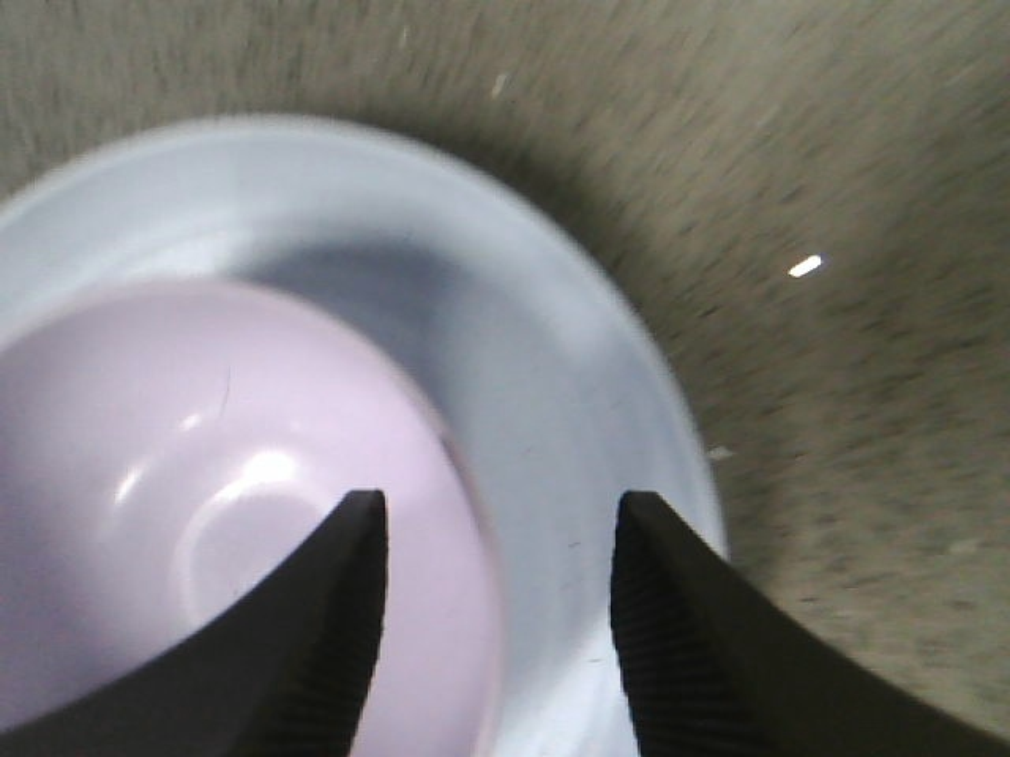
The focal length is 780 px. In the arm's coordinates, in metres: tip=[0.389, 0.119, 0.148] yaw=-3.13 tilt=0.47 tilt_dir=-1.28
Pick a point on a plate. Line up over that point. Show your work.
Plate: at (553, 347)
Going straight down, the gripper lands at: (540, 499)
Gap right in the picture ~ 0.002 m
Gap up in the picture ~ 0.038 m
Picture right, in the arm's axes = (cos(yaw), sin(yaw)) = (cos(-3.13), sin(-3.13)) = (-1.000, -0.012)
Picture up, in the arm's axes = (-sin(yaw), cos(yaw)) = (0.012, -1.000)
Move = gap right * picture right + gap up * picture up = 0.002 * (-1.000, -0.012) + 0.038 * (0.012, -1.000) = (-0.002, -0.038) m
New position = tip + move = (0.389, 0.119) + (-0.002, -0.038) = (0.387, 0.081) m
Distance to move = sqrt((-0.002)**2 + (-0.038)**2) = 0.038 m
Lined up before moving (within 0.02 m)? 0.038 >= 0.02, so no
